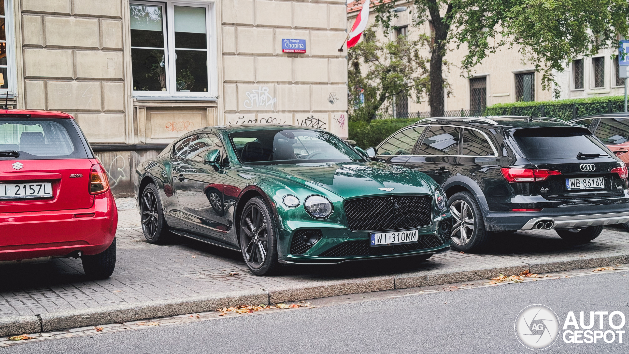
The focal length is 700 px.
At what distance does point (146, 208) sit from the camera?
30.6 ft

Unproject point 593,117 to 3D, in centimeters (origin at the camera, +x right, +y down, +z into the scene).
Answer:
(449, -96, 1127)

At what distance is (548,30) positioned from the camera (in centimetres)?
1634

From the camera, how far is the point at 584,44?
17891mm

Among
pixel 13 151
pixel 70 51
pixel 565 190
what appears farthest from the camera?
pixel 70 51

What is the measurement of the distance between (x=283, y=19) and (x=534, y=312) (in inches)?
444

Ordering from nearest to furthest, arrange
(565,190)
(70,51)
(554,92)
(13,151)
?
(13,151), (565,190), (70,51), (554,92)

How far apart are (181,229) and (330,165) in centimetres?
212

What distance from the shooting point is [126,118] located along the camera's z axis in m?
14.2

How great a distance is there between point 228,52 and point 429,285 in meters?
9.54

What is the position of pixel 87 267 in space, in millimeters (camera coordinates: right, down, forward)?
(-2155, 861, 6648)

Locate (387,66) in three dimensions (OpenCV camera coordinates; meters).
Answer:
(2.59, -3.92, 24.92)

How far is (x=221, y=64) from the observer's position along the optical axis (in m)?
15.0

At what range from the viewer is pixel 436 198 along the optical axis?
7035 millimetres

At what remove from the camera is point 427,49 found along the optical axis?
40969 mm

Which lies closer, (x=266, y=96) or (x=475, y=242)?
(x=475, y=242)

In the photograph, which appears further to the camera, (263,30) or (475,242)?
(263,30)

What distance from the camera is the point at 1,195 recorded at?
573cm

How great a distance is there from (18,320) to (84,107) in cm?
930

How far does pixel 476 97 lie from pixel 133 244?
3502cm

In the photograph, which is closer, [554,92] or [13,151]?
[13,151]

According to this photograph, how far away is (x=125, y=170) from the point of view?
14.2 meters

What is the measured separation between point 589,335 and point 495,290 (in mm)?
1624
